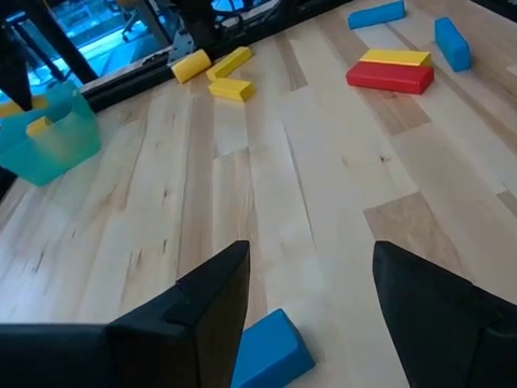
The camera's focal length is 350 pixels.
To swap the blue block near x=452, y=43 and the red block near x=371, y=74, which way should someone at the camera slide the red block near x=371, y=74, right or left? Right.
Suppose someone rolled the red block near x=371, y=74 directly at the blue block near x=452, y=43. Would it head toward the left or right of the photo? Right.
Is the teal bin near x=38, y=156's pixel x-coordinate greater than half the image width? No.
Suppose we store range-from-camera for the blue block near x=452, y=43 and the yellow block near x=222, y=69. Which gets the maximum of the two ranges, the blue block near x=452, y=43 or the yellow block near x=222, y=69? The yellow block.
